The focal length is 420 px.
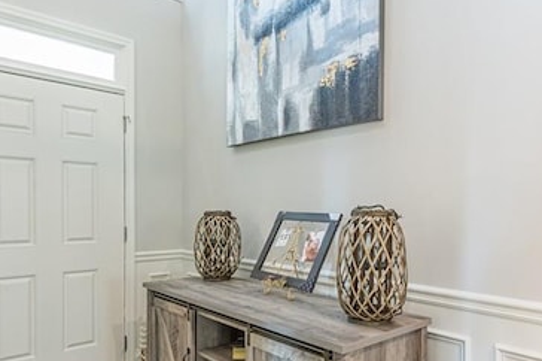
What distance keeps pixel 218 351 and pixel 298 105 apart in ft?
4.28

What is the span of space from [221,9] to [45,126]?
1.39 meters

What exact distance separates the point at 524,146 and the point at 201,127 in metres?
2.40

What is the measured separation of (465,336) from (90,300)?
8.43ft

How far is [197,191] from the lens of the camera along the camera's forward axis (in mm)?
3284

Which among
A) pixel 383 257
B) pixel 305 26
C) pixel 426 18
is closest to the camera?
pixel 383 257

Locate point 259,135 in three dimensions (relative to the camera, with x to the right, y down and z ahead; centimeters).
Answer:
(-5, -26, 255)

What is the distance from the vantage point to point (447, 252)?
60.5 inches

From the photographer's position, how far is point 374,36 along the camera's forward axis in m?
1.84

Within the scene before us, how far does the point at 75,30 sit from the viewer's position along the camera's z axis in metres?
3.14

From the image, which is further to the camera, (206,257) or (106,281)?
(106,281)

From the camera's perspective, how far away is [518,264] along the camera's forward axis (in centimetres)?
131

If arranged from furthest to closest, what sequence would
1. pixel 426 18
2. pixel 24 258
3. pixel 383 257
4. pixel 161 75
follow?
pixel 161 75
pixel 24 258
pixel 426 18
pixel 383 257

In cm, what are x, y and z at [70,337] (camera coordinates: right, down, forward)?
(-133, 108, 298)

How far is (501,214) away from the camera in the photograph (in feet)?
4.50

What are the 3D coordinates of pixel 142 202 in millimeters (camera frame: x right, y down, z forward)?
(-946, 178, 3331)

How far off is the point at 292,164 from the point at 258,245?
567 mm

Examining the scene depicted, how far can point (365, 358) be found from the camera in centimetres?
128

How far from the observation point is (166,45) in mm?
3516

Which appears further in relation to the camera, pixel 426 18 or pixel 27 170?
pixel 27 170

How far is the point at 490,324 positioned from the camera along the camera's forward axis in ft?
4.51

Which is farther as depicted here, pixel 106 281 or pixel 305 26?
pixel 106 281

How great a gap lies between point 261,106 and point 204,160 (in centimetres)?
84
